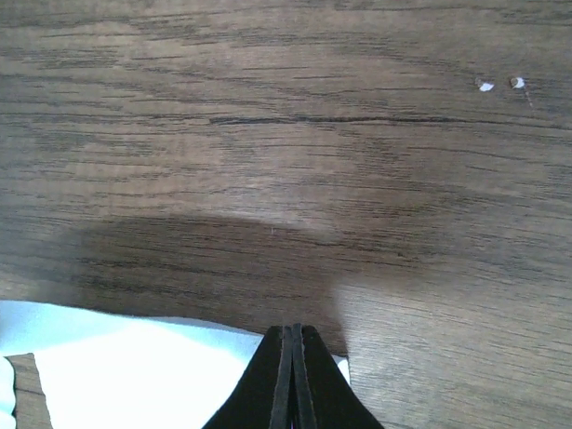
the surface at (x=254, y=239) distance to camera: 12.5cm
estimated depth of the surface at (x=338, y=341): 12.5cm
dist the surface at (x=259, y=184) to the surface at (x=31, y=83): 9.4cm
